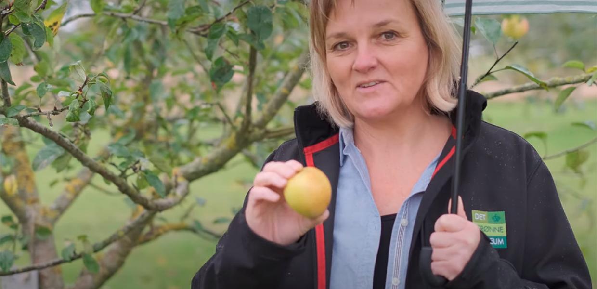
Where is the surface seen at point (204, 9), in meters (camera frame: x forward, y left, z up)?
(2.08, 0.29, 0.41)

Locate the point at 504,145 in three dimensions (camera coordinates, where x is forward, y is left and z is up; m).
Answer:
(1.50, -0.45, 0.00)

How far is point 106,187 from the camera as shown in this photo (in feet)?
28.5

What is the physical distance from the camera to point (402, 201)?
148 centimetres

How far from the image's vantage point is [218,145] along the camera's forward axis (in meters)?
2.96

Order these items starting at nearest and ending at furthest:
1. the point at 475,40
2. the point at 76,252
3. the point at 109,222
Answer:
the point at 76,252 < the point at 475,40 < the point at 109,222

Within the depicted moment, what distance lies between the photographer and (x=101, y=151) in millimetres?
2895

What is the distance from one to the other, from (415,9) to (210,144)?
6.42 feet

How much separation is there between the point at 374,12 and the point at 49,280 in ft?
6.70

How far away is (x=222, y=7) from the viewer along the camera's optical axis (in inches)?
92.1

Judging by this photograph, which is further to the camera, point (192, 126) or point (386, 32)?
point (192, 126)

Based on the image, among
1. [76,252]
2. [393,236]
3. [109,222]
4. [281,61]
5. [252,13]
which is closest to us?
[393,236]

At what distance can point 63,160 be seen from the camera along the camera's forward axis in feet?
6.82

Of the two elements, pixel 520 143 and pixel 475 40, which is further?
pixel 475 40

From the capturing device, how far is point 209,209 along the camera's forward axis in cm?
673

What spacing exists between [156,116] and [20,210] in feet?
2.35

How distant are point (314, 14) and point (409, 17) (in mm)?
222

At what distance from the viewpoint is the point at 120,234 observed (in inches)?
98.2

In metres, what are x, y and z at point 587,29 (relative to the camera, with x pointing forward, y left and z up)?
(5.13, -2.19, 0.87)

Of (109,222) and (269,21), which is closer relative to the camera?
(269,21)

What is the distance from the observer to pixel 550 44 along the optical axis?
10.3 meters

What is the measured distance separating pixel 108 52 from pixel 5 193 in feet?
2.27

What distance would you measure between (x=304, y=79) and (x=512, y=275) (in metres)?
2.10
